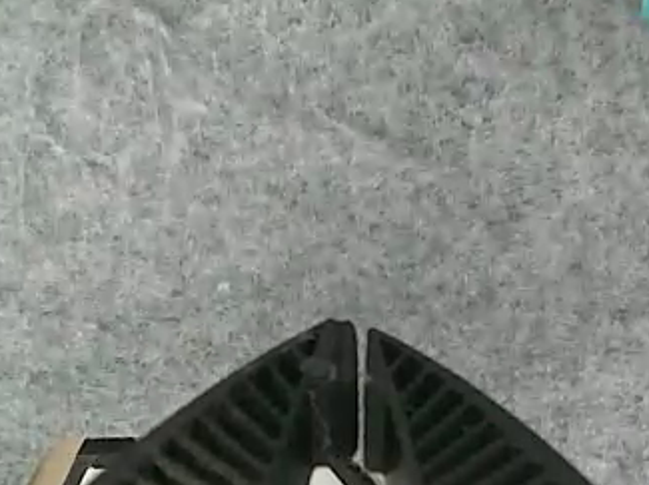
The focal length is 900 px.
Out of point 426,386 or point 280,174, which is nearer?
point 426,386

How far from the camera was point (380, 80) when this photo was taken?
0.685 ft

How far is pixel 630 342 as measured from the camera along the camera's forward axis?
23.3cm

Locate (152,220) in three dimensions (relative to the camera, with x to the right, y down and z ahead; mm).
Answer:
(-42, -6, 229)

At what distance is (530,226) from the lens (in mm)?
222

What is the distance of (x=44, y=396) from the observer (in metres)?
0.254

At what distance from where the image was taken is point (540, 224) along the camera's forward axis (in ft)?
0.726

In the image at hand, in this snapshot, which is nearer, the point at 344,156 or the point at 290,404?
the point at 290,404

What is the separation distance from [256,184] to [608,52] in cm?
8.9

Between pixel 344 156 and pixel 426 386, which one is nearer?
pixel 426 386

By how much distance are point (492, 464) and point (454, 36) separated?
0.406 ft

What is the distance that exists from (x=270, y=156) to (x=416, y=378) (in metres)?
0.107

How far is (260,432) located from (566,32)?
0.428 feet

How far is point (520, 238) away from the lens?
223 millimetres

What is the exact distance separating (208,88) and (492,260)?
3.21 inches

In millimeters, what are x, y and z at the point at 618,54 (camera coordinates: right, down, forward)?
(67, -43, 202)

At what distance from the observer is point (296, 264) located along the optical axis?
23.1cm

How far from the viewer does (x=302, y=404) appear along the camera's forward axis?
0.118 meters

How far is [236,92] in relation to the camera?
21.3cm

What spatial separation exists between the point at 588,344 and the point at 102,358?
128 millimetres

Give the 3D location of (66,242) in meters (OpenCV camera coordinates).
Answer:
(-0.064, 0.000, 0.234)
